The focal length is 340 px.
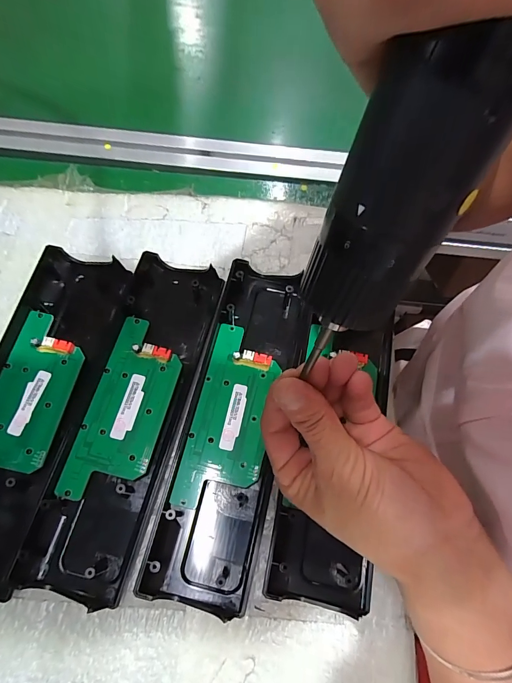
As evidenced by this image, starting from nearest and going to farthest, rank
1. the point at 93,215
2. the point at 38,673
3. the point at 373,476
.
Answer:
the point at 373,476, the point at 38,673, the point at 93,215

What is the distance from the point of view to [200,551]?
0.204m

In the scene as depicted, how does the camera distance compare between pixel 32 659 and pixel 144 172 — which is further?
pixel 144 172

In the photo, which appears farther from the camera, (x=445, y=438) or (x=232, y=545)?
(x=445, y=438)

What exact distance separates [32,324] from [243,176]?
240mm

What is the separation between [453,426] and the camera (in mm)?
235

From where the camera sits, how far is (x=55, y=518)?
8.05 inches

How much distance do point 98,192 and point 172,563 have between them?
326 mm

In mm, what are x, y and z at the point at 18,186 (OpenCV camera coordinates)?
(-223, -136, 343)

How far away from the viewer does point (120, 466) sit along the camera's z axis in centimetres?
21.9

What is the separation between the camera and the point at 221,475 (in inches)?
8.68

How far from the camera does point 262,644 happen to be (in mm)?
183

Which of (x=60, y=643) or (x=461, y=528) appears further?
(x=60, y=643)

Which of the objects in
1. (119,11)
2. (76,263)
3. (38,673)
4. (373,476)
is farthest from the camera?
(119,11)

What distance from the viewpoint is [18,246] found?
12.06 inches

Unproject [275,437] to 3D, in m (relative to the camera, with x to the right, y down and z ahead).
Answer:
(0.010, 0.054, 0.175)

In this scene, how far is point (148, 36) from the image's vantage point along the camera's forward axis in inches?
35.17

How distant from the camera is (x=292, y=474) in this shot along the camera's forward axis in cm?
17.2

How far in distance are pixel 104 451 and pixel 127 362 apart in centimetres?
6.7

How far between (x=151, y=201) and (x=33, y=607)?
0.330 metres

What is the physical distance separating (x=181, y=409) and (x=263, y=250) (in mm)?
161

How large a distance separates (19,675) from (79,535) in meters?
0.083

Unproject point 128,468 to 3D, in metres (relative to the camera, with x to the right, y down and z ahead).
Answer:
(-0.087, 0.090, 0.219)
